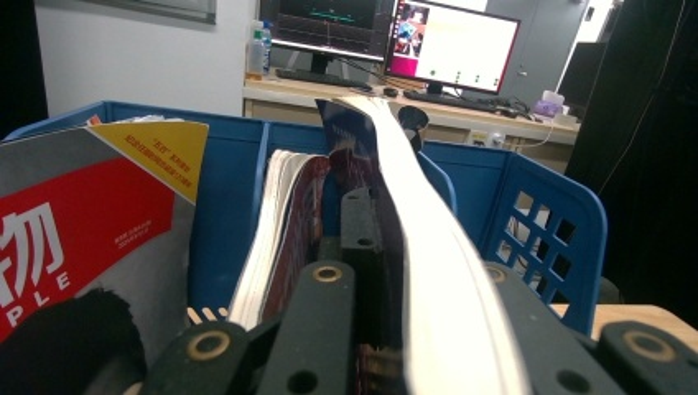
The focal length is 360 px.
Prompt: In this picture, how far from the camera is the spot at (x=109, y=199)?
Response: Approx. 149 mm.

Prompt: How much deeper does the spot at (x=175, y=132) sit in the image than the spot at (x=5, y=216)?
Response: Approx. 50 mm.

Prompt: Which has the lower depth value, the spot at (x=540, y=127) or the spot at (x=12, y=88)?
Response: The spot at (x=12, y=88).

